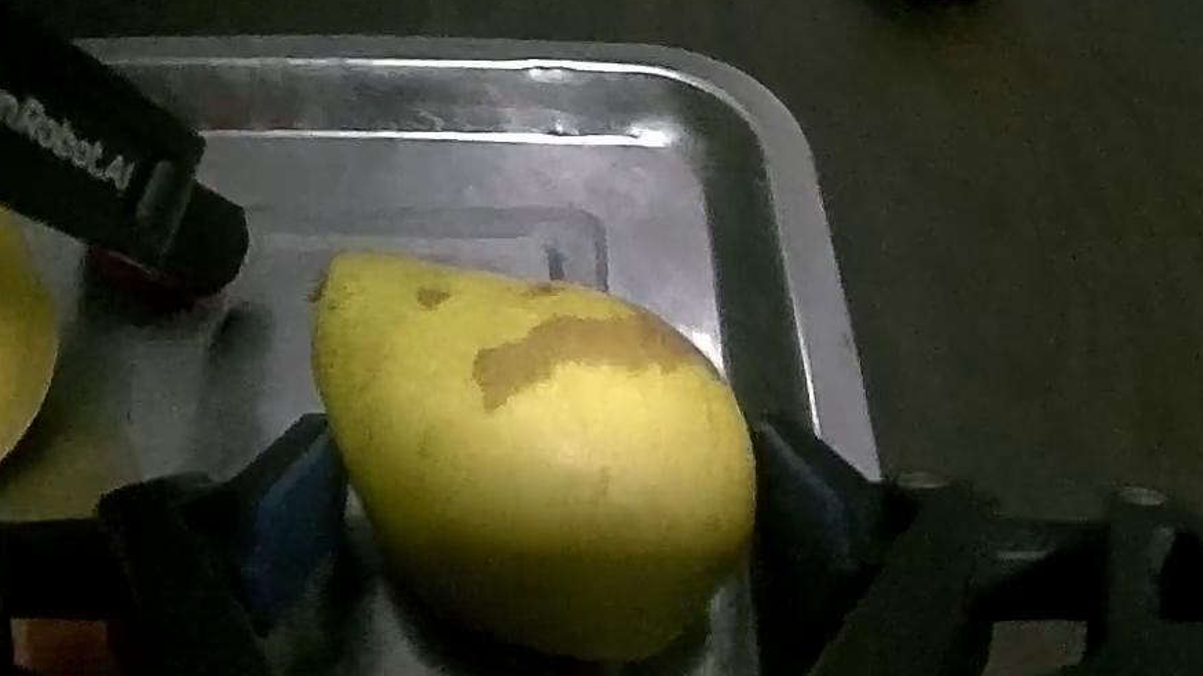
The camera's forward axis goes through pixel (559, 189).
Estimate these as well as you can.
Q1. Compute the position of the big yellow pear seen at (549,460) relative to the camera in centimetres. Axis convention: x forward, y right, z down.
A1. [11.3, -0.1, 2.9]

